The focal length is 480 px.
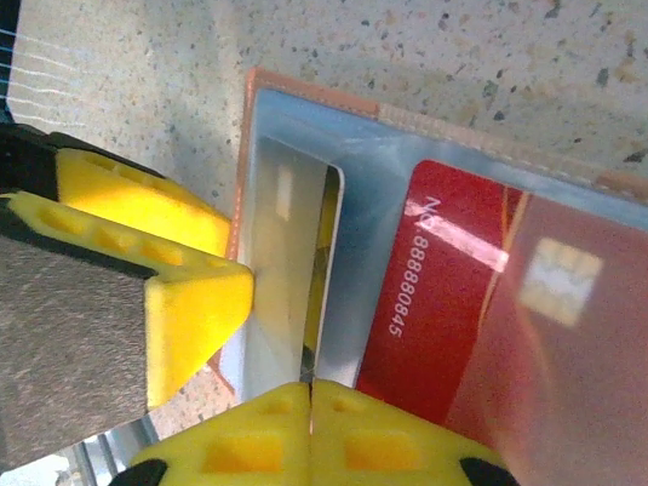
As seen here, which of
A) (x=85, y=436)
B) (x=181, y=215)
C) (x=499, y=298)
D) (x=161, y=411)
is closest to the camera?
(x=499, y=298)

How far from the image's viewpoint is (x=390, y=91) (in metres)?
0.12

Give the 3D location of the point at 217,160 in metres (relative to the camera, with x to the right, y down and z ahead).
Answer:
(-0.040, -0.031, 0.174)

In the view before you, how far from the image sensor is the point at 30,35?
15.97 inches

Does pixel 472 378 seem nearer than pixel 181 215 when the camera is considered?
Yes

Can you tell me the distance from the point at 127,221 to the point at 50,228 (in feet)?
0.18

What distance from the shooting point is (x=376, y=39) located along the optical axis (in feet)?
0.40

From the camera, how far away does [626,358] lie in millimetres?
72

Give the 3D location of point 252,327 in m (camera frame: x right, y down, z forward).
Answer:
(-0.021, 0.025, 0.142)

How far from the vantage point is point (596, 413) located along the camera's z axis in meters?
0.07

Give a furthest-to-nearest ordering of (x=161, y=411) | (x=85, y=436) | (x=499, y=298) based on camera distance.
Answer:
(x=161, y=411) → (x=85, y=436) → (x=499, y=298)

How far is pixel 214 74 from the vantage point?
17.7 cm

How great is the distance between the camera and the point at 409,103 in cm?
11.3

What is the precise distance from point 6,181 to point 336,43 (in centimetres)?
10.5

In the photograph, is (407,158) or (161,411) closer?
(407,158)

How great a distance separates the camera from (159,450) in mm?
66

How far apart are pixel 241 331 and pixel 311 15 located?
0.323 ft

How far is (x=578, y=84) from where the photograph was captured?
3.41 inches

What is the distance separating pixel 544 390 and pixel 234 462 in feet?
0.17

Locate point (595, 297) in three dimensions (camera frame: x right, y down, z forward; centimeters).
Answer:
(4.2, 0.8, 7.4)

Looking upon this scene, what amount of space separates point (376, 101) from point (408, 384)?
0.225ft

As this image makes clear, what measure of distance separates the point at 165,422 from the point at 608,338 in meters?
0.18

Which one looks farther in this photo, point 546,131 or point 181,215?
point 181,215
